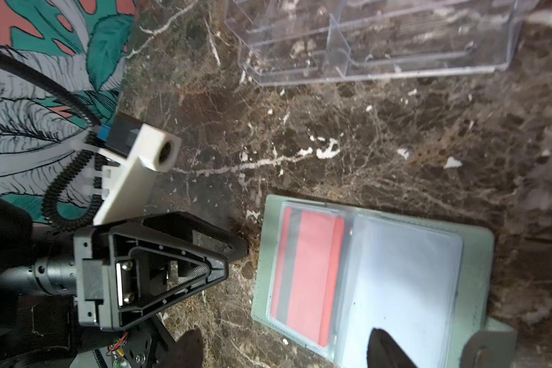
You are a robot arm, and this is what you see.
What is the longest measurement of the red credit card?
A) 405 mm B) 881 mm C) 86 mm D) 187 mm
C
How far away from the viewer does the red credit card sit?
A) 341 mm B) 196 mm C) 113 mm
B
